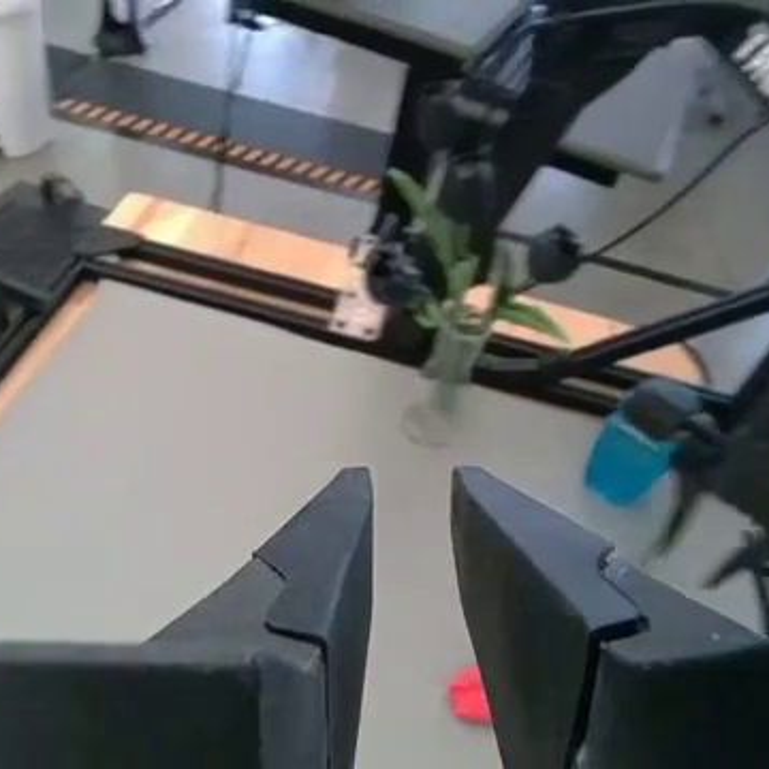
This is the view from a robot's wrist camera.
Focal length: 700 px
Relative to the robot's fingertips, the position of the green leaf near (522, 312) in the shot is higher.
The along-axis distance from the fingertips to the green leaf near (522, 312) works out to 38 cm.
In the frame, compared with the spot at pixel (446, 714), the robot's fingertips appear higher.
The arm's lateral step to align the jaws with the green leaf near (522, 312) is 11 cm to the right.
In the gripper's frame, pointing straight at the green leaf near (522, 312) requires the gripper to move down.
